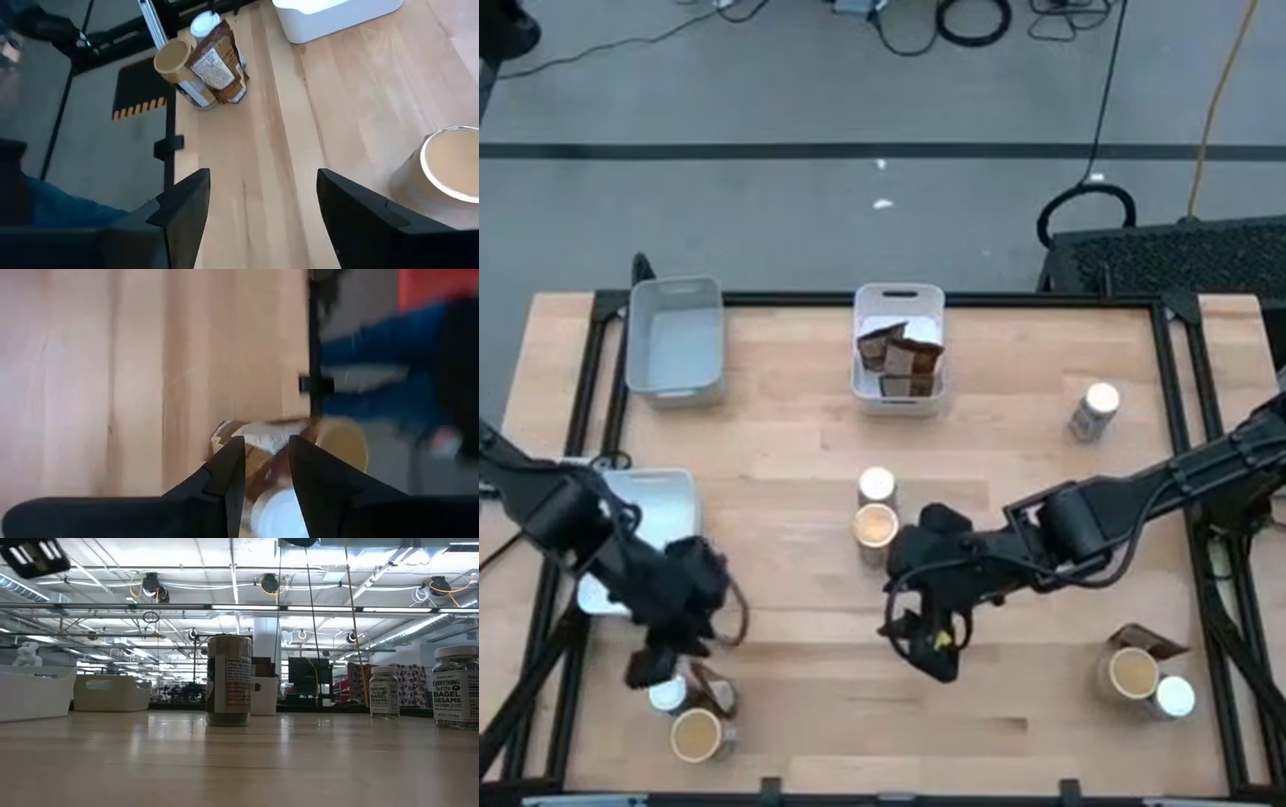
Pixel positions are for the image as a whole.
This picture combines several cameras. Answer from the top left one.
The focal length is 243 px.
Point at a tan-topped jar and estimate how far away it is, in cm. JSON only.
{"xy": [449, 164], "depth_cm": 17.7}
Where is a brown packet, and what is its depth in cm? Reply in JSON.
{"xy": [217, 60], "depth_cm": 32.4}
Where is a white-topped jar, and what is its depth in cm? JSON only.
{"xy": [204, 22], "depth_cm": 33.2}
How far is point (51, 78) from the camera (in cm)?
230.2
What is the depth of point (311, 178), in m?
0.312
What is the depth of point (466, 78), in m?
0.293
